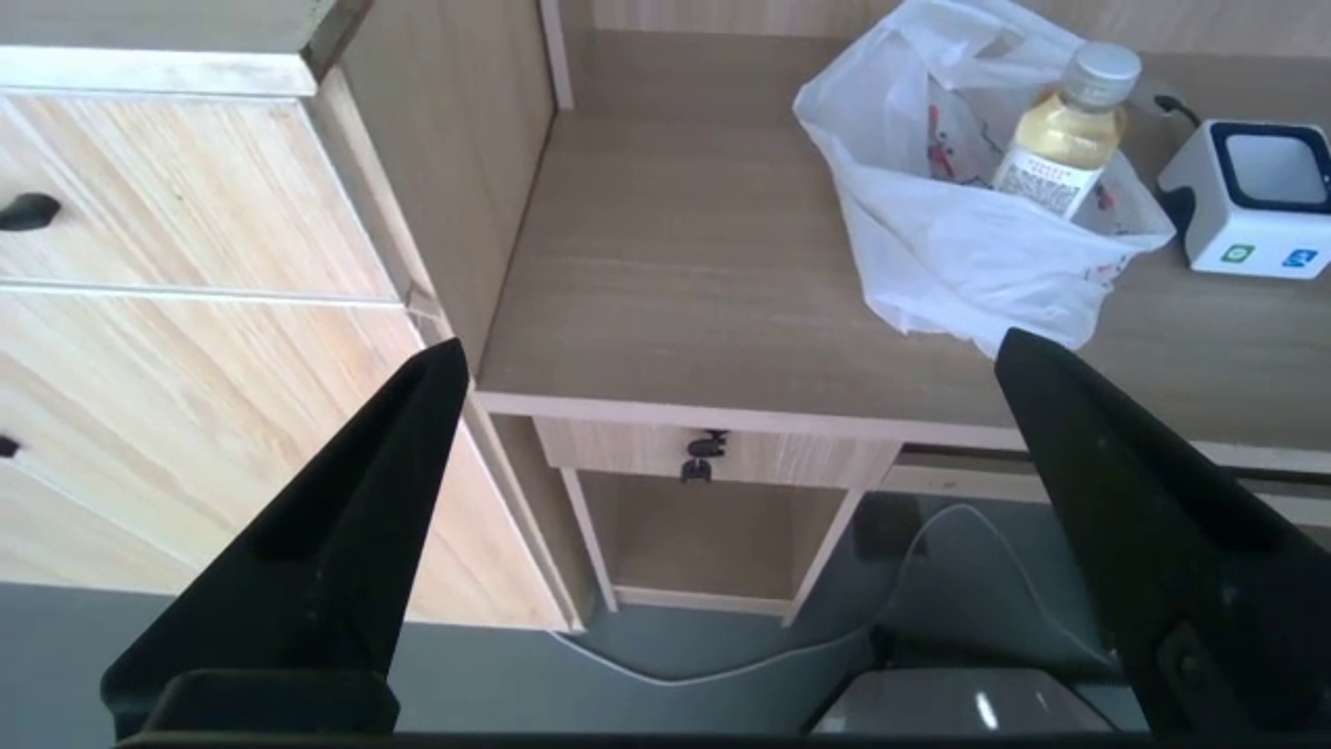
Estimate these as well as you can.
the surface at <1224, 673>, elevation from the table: 330 millimetres
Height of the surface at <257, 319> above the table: 90 millimetres
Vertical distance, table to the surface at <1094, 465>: 322 millimetres
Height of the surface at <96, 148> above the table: 211 millimetres
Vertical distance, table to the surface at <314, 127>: 227 millimetres
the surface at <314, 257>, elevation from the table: 146 millimetres
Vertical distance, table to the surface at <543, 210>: 0 millimetres
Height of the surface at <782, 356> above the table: 0 millimetres
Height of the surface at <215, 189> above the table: 190 millimetres
